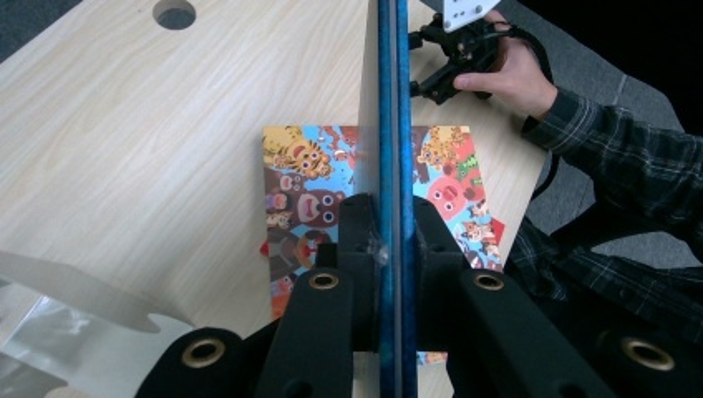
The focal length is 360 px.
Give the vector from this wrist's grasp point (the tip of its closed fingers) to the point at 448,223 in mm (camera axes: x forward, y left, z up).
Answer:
(295, -101, -21)

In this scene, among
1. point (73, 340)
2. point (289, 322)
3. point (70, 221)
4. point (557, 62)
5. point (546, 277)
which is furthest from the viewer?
point (557, 62)

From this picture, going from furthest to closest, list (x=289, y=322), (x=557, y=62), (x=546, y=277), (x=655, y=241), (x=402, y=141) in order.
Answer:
(x=557, y=62), (x=655, y=241), (x=546, y=277), (x=402, y=141), (x=289, y=322)

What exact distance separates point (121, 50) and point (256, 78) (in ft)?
0.509

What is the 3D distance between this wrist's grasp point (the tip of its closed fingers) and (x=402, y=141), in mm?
30

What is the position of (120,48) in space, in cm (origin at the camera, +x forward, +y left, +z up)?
(41.7, 26.9, 17.6)

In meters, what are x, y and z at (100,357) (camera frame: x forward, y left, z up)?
(0.327, 0.229, -0.146)

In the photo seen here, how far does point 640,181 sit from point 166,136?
1.859 feet

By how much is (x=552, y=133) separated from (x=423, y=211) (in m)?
0.437

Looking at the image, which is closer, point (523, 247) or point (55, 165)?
point (55, 165)

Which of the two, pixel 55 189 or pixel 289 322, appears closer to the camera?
pixel 289 322

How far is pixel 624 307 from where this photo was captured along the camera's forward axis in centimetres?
43.5

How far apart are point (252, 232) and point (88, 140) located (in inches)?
7.89

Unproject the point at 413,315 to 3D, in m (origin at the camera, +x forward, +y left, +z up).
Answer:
(0.079, -0.014, -0.026)

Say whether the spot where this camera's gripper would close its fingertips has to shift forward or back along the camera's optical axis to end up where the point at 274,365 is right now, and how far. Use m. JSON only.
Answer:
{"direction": "back", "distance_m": 0.061}

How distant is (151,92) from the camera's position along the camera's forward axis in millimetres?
411

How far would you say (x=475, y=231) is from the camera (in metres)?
0.410

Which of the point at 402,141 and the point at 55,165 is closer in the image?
the point at 402,141

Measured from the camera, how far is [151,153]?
0.391 m

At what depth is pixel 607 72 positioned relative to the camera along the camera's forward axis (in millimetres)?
1598

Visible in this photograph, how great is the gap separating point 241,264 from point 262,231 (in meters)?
0.042

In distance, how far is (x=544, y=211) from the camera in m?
1.326

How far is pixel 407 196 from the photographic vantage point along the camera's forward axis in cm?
8.8

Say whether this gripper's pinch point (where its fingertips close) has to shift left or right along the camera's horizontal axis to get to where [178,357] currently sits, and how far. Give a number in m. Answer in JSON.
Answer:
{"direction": "left", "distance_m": 0.037}

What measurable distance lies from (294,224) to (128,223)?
17.0 centimetres

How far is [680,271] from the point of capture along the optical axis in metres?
0.446

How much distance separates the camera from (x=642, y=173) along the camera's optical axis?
1.413 ft
